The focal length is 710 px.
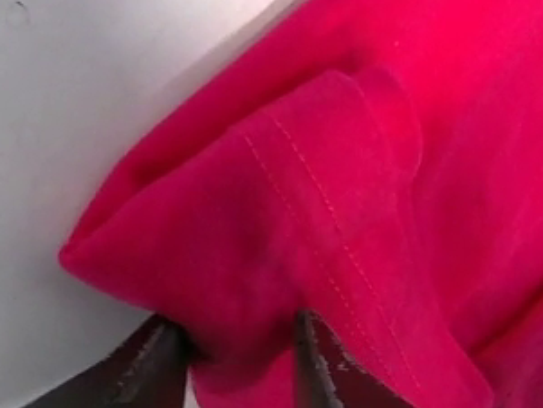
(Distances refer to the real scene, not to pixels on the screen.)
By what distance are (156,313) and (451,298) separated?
8.8cm

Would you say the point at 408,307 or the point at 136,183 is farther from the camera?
the point at 408,307

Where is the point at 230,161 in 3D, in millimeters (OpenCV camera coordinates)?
(-8, -8, 133)

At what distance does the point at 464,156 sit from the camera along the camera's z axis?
0.567 ft

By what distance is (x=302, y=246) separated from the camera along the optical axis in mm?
146

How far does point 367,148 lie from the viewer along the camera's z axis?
147 millimetres

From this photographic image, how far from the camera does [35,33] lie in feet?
0.39

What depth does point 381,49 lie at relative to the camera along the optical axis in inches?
5.82

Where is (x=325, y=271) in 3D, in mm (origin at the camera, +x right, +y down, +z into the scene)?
(12, 15, 153)

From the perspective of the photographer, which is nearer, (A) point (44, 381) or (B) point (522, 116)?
(A) point (44, 381)

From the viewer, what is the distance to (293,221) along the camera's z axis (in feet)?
0.47

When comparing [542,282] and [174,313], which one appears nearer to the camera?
[174,313]

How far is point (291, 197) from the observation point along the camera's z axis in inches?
5.52

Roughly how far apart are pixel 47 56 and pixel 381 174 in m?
0.07

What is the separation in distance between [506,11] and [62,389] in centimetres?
12.6

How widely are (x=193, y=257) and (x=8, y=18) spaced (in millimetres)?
53

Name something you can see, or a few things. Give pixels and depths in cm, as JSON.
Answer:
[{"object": "t-shirt", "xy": [540, 73], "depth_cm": 17.7}]

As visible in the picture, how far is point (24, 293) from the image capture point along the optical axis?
0.433 feet
